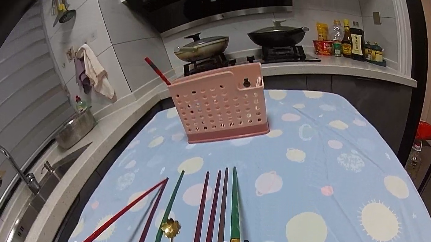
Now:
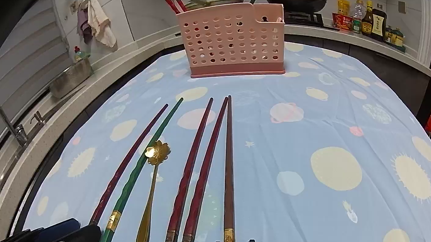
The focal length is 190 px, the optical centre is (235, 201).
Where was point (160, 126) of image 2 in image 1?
[169, 202]
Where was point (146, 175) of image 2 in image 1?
out of view
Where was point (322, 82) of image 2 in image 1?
[302, 138]
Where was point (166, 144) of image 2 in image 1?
[177, 222]
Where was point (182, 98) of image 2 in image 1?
[183, 170]
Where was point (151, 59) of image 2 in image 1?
[149, 114]
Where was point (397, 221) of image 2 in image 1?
out of view
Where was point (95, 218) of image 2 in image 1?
out of view
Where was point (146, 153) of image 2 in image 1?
[162, 228]
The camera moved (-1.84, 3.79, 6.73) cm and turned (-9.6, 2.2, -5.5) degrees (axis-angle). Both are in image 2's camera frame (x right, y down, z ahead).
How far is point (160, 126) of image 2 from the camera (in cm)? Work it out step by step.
Match in image 1: (169, 202)
Lens distortion: too large to triangulate
Depth ≈ 22.0 cm
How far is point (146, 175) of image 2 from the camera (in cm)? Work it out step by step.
Match in image 1: out of view, so can't triangulate
Depth ≈ 17.7 cm
